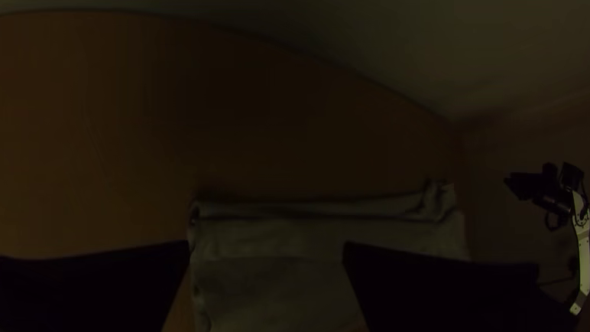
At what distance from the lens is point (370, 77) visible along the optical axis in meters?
0.505

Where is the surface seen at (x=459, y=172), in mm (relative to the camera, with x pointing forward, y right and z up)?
(724, 527, -13)

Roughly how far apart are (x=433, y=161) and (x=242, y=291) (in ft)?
1.778

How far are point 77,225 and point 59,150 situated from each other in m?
0.066

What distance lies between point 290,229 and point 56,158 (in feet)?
0.783

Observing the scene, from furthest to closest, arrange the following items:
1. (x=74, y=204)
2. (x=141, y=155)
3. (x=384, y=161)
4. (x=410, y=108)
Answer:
(x=410, y=108)
(x=384, y=161)
(x=141, y=155)
(x=74, y=204)

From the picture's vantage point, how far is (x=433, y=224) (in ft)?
1.541

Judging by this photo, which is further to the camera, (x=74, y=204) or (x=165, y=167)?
(x=165, y=167)

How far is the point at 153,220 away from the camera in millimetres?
195

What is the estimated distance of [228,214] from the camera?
0.236 meters

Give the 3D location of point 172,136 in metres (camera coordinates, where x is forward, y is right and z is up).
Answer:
(0.224, -0.112, 0.028)

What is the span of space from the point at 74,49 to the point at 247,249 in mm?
271

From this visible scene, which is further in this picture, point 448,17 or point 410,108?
point 410,108

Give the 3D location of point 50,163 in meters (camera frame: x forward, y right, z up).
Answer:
(0.147, -0.198, 0.006)

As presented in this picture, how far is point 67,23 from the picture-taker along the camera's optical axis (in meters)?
0.170

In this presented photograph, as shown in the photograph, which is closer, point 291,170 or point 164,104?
point 164,104

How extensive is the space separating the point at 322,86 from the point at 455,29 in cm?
28.3

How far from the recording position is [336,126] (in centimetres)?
37.0

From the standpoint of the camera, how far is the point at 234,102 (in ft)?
0.904

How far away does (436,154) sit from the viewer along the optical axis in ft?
1.984

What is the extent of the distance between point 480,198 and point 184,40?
1.004 m

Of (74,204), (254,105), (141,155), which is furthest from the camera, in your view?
(254,105)

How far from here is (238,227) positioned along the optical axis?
0.786 feet
